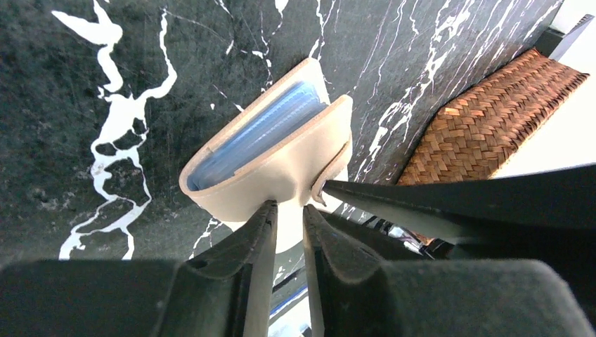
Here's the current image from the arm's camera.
How far off is the point at (300,139) from whoever took this picture, in centimeters?
Answer:
approximately 12.0 cm
Please tell me the depth of the point at (566,151) as seen from the camera. I need it in centimeters.
Answer:
approximately 59.1 cm
Report the depth value at the point at (465,143). I need it in centimeters.
Answer:
approximately 29.4 cm
